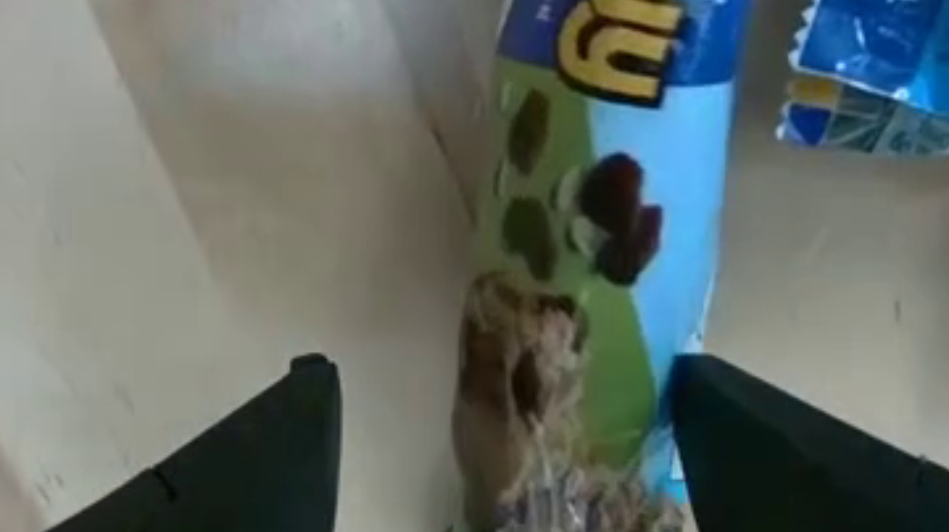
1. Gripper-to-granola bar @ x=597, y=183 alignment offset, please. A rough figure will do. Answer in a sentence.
0 cm right and 3 cm up should do it.
